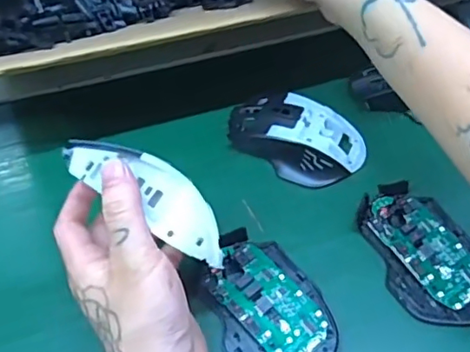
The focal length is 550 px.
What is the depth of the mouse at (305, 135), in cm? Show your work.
Endpoints: (242, 103), (353, 174)
Actual span ≈ 11.0 cm
Apparent span = √((353 − 242)² + (174 − 103)²) = 132 px
Depth = focal length × actual span ÷ apparent span = 550 × 11.0 ÷ 132 = 45.8 cm
